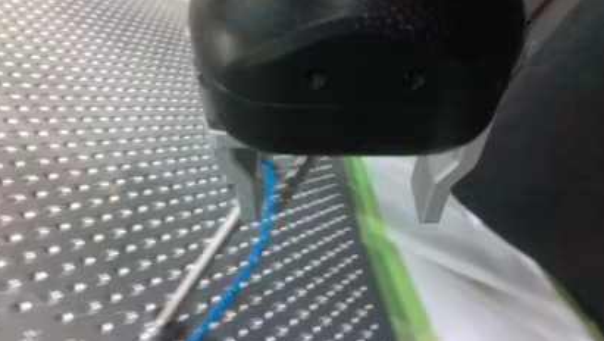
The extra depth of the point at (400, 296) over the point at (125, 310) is 16.8cm.
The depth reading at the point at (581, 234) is 71.0cm.
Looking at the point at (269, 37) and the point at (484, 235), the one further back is the point at (484, 235).
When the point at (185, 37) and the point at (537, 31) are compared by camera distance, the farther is the point at (537, 31).
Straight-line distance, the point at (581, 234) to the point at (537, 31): 66.4cm.
